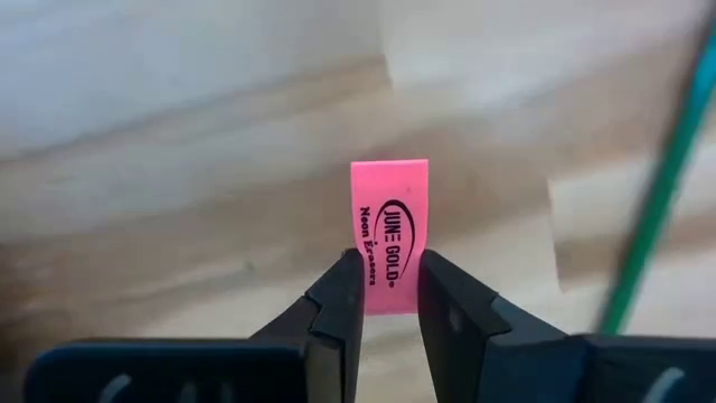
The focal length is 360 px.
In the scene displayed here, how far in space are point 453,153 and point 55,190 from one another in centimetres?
13.5

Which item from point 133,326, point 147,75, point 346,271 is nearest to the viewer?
point 346,271

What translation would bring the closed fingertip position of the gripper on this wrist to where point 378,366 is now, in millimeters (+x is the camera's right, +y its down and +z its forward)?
(-3, 47, 37)

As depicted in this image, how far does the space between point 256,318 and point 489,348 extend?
0.10 meters

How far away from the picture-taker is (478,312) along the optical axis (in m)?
0.07

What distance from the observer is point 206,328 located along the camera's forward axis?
0.448 feet

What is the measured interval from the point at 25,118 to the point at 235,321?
95 mm

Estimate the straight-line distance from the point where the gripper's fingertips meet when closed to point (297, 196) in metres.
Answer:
0.04

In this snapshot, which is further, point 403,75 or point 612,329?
point 612,329

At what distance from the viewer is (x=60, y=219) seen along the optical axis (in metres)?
0.12

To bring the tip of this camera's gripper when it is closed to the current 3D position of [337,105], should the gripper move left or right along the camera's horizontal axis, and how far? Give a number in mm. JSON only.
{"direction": "left", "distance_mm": 18}

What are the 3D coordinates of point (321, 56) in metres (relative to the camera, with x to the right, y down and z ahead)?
(-0.012, -0.047, 0.114)

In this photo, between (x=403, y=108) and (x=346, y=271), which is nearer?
(x=346, y=271)

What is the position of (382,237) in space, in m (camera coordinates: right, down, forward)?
(0.006, 0.009, 0.097)

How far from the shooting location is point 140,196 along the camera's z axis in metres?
0.12

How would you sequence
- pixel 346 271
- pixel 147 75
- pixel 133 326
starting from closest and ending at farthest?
pixel 346 271, pixel 147 75, pixel 133 326

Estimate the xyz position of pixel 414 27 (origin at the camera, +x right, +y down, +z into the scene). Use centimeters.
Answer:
(1.7, -5.6, 11.3)

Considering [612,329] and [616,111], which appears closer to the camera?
[616,111]

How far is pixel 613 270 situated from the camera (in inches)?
5.53

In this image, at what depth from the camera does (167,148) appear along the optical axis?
11.8cm

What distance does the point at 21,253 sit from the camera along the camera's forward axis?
12.4 cm

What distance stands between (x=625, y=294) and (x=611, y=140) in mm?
64

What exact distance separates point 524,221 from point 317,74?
9.0 centimetres

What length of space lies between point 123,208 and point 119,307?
0.04m

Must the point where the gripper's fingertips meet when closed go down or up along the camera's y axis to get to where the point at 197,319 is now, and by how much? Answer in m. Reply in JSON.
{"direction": "down", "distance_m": 0.024}

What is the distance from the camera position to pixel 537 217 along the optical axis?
0.435 ft

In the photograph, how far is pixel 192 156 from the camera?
0.12m
